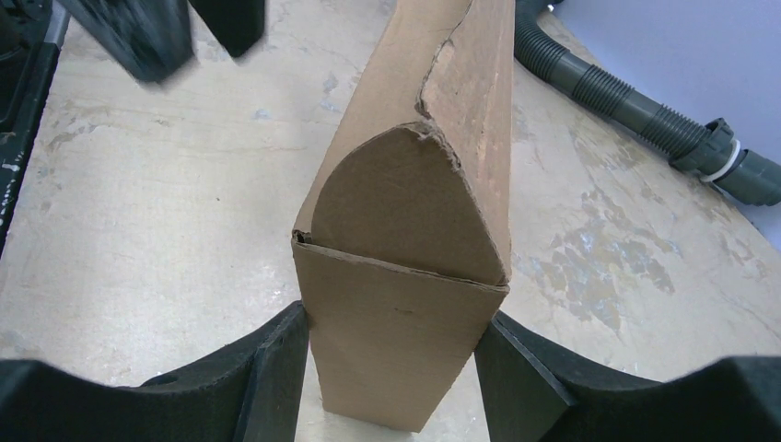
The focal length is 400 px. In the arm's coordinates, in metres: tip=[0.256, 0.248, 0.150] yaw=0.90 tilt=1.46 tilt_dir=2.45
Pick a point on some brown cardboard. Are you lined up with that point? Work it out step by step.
Brown cardboard: pixel (402, 232)
Going straight down, the gripper lands at: (392, 297)
Offset right in the picture ~ -0.008 m, after correcting for the viewing angle (in raw pixels, the point is right of the landing spot)
Offset up in the picture ~ -0.012 m, after correcting for the viewing angle (in raw pixels, the point is above the landing spot)
Picture right, in the arm's axes = (cos(yaw), sin(yaw)) = (cos(0.90), sin(0.90)) = (0.622, 0.783)
Picture up, in the arm's axes = (-sin(yaw), cos(yaw)) = (-0.783, 0.622)
Move = offset right * picture right + offset up * picture up = -0.008 * (0.622, 0.783) + (-0.012) * (-0.783, 0.622) = (0.004, -0.014) m
New position = tip + move = (0.256, 0.248) + (0.004, -0.014) = (0.260, 0.234) m
Length of the move = sqrt(0.004**2 + (-0.014)**2) = 0.015 m
Lined up (within 0.02 m)? 0.015 < 0.02, so yes
